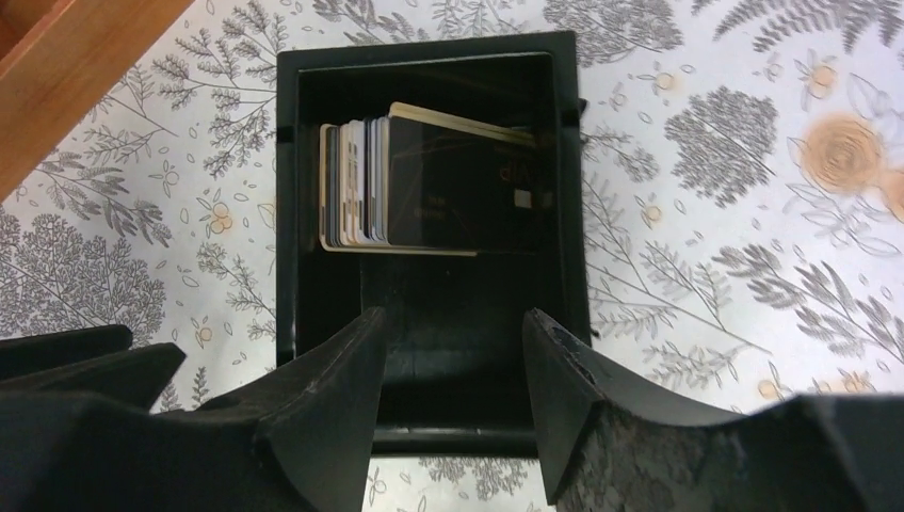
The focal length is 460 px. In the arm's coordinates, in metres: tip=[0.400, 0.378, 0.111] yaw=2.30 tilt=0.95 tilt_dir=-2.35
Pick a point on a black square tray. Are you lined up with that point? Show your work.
Black square tray: at (500, 80)
Where the gripper would land, going straight down: (473, 308)
Offset right in the image ≈ 0.016 m
Offset up in the image ≈ 0.096 m
Image right, in the arm's axes = (cos(yaw), sin(yaw)) = (cos(2.30), sin(2.30)) = (-0.666, 0.746)
Image up, in the arm's axes = (-sin(yaw), cos(yaw)) = (-0.746, -0.666)
Move = offset right * image right + offset up * image up = 0.016 * (-0.666, 0.746) + 0.096 * (-0.746, -0.666) = (-0.082, -0.052) m
Target = tip + move = (0.400, 0.378) + (-0.082, -0.052) = (0.318, 0.326) m
Length of the move = sqrt((-0.082)^2 + (-0.052)^2) = 0.097 m
Lined up (within 0.02 m)? 0.097 >= 0.02, so no
